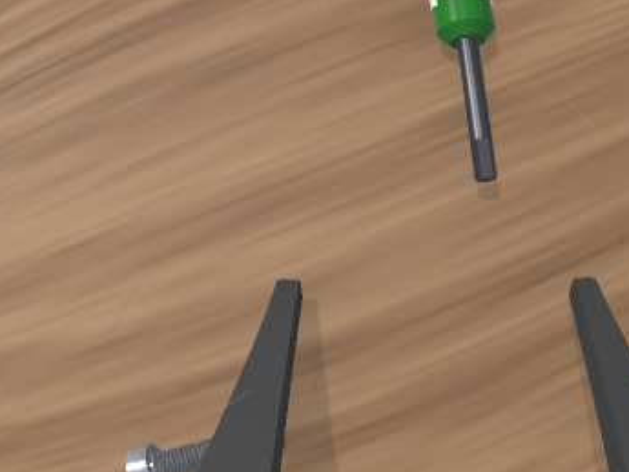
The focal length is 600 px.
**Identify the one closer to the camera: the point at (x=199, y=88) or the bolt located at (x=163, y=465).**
bolt located at (x=163, y=465)

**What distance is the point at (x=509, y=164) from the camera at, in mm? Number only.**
148

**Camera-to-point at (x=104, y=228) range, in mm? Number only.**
160

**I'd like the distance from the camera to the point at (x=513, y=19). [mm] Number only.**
152

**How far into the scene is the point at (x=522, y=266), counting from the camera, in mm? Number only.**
144

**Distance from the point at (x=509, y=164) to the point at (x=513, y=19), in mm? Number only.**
43

